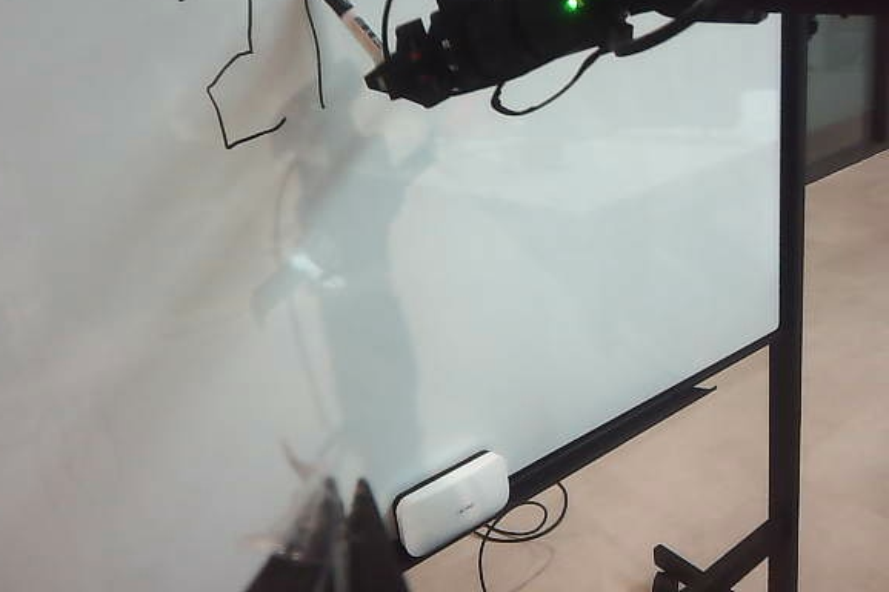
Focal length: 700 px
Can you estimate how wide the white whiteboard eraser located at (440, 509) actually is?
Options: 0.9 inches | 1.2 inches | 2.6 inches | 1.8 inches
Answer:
2.6 inches
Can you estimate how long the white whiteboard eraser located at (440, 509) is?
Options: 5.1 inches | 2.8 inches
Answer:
5.1 inches
